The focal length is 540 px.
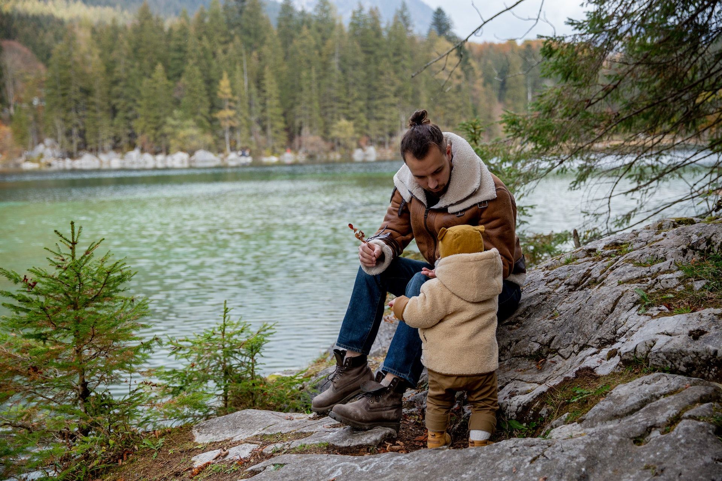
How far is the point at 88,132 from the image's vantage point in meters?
65.4

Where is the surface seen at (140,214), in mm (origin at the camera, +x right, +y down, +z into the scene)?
(-8140, -979, 20031)

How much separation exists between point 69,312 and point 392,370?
178 centimetres

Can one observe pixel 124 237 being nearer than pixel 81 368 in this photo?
No

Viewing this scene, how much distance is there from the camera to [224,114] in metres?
65.4

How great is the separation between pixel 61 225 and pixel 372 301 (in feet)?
58.3

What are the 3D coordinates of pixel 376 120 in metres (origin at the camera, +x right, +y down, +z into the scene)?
(2.07, -15.96, 71.88)

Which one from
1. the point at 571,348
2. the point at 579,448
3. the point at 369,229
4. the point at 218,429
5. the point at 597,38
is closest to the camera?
the point at 579,448

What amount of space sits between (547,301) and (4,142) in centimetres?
7063

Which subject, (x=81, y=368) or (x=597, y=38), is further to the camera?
(x=597, y=38)

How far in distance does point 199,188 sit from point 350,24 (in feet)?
177

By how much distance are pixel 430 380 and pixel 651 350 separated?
35.2 inches

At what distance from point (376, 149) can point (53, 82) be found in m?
40.4

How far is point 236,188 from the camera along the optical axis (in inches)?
1182

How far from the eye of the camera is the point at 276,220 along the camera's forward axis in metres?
18.0

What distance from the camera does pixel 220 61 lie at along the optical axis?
226 feet

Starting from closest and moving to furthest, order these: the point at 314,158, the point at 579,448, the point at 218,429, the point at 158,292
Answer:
the point at 579,448, the point at 218,429, the point at 158,292, the point at 314,158

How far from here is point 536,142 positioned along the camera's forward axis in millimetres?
5688

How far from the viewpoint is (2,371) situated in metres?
2.82

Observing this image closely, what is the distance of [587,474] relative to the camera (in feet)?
5.60

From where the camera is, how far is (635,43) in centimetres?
468

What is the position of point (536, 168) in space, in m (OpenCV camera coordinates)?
(1.84, -0.76, 5.68)

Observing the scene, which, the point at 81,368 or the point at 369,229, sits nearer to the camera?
the point at 81,368
